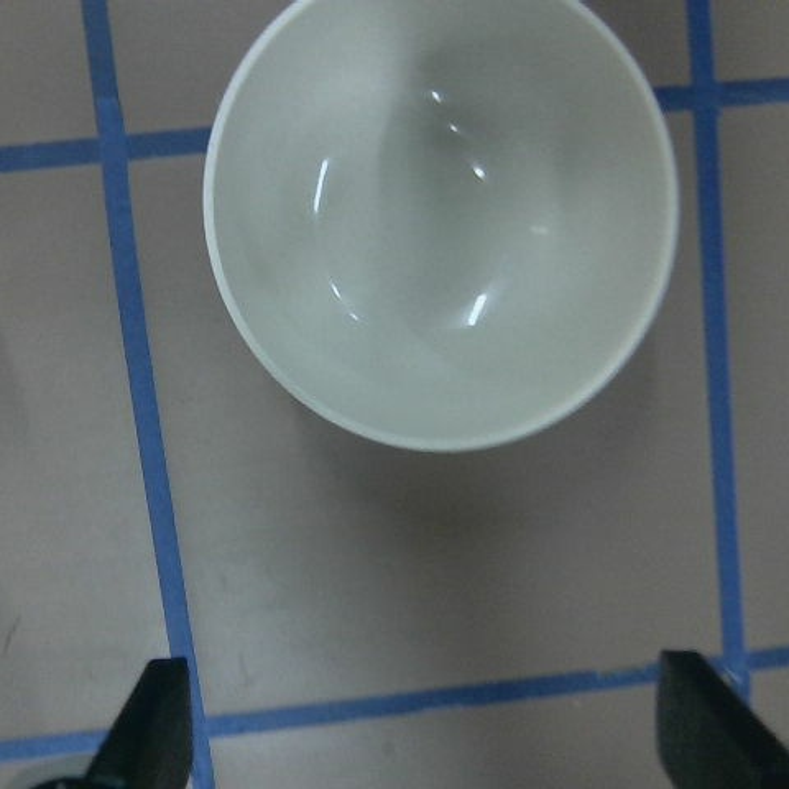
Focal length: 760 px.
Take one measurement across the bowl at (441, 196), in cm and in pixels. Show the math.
Physical span ≈ 15.2 cm
Edge pixels: (206, 225), (676, 225)
Span in pixels = 676 - 206 = 470 px
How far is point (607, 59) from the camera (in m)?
0.25
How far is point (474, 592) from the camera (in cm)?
32.9
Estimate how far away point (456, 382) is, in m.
0.29
